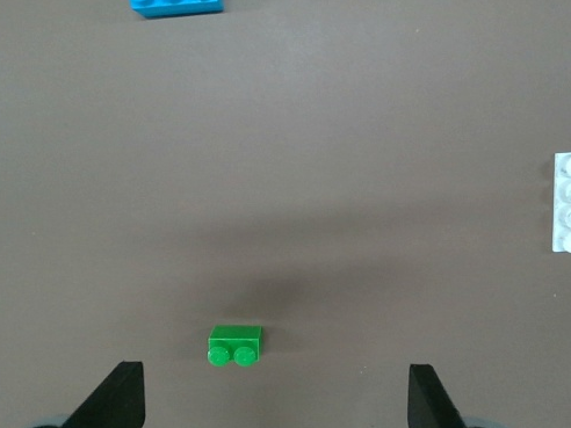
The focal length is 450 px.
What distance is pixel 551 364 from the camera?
1.964ft

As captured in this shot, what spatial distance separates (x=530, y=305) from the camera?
582 mm

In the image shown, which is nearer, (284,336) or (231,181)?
(231,181)

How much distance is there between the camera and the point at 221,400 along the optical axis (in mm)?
627

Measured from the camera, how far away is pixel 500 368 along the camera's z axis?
0.602 metres

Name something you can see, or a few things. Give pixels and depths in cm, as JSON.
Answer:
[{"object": "green brick", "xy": [235, 346], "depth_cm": 55.9}]

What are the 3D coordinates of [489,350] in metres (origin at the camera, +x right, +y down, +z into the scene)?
(0.276, 0.185, 0.597)

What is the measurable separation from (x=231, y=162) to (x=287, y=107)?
96 millimetres

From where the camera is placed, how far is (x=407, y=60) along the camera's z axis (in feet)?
1.706

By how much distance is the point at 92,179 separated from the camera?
56.4 cm

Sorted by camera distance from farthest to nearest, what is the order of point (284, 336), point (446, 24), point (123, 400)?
point (284, 336) > point (446, 24) > point (123, 400)

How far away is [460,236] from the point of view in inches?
22.22

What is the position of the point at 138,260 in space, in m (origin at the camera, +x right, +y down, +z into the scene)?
(-0.187, 0.059, 0.585)

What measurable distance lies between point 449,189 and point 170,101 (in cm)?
35.8

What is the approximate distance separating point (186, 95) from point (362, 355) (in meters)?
0.405

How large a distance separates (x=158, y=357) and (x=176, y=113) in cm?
32.5

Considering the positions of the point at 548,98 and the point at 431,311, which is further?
the point at 431,311

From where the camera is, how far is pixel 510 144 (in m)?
0.538
